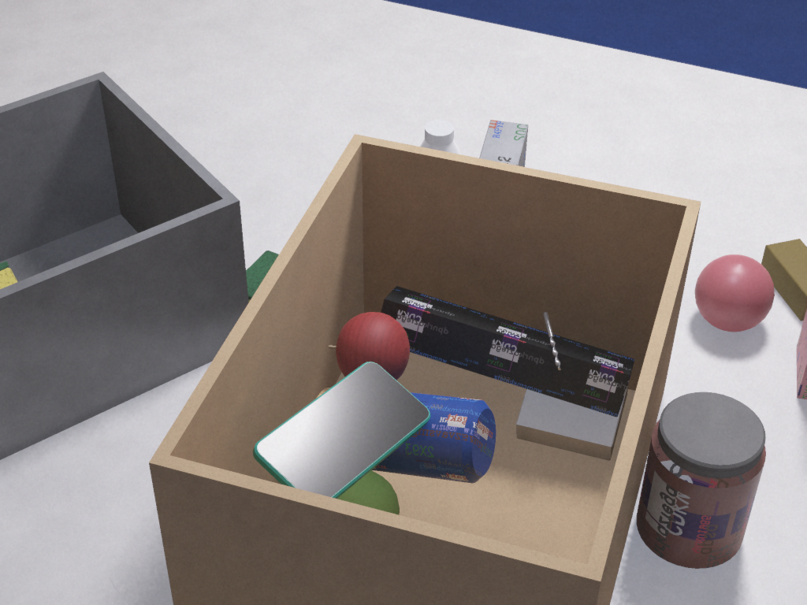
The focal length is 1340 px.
the jar located at column 701, row 480 / the box located at column 511, row 351 distance: 20 cm.
lens-to-phone located at column 342, row 432 distance: 99 cm.
depth of the point at column 355, row 582: 89 cm.
closer to viewer the point at column 805, row 32 vs the box located at column 511, row 351: The box located at column 511, row 351.
